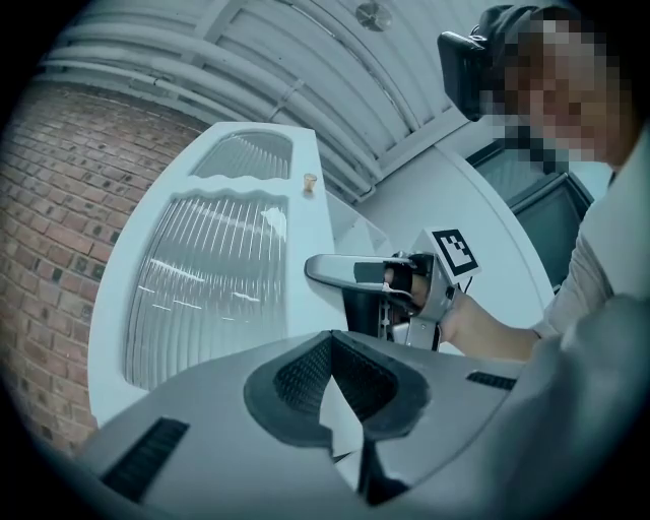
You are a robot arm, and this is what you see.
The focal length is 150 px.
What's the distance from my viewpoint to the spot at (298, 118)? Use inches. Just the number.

32.2

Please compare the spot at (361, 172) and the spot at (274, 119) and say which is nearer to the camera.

spot at (274, 119)

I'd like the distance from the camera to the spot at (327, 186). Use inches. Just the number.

52.8

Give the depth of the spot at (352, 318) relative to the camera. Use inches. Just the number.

6.9

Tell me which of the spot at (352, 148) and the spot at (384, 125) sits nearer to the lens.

spot at (352, 148)

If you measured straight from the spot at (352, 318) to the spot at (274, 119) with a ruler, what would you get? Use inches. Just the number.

44.3

